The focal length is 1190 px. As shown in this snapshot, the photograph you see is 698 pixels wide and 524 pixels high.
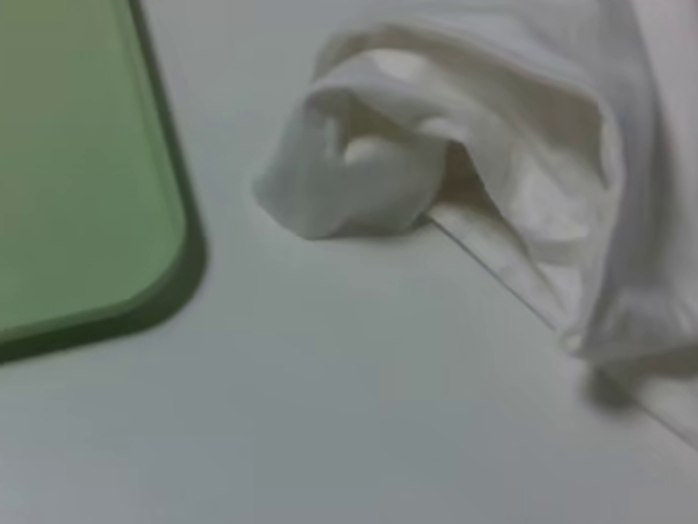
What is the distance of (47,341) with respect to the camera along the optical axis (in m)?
0.341

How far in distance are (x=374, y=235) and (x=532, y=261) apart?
48mm

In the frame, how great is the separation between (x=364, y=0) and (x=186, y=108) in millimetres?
77

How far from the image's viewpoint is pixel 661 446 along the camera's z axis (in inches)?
13.27

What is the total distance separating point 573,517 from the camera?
323 millimetres

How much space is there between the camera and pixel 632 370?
34.4 cm

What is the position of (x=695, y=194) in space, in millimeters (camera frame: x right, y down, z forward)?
(99, -19, 357)

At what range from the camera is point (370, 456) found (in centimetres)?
32.8

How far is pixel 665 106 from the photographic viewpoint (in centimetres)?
36.5

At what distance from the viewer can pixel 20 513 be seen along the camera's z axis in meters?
0.313

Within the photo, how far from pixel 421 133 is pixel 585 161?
4.7 centimetres

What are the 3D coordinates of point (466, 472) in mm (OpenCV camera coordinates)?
(32, 58, 328)

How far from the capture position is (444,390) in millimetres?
341

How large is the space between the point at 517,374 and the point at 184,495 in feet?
0.332

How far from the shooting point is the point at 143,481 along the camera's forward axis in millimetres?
320

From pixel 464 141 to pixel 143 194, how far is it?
0.098 metres

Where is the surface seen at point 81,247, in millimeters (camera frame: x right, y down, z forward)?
(-79, -5, 349)

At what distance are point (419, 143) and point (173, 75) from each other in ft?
0.315
